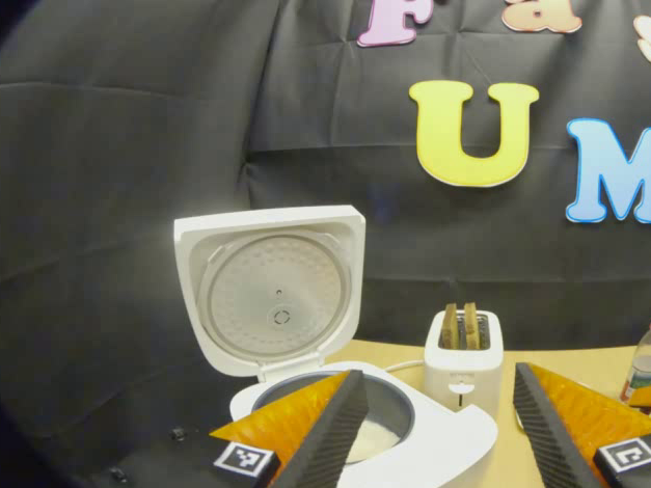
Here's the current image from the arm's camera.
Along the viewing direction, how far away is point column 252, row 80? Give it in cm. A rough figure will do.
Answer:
96 centimeters
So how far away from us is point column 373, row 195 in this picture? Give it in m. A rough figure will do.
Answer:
0.91 meters
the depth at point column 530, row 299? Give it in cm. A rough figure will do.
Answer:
77 centimeters
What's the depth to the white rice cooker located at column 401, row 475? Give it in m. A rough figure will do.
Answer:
0.25 meters
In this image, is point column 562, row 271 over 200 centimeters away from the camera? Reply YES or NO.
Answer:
NO
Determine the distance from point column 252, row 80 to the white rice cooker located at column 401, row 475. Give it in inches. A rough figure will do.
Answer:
46 inches
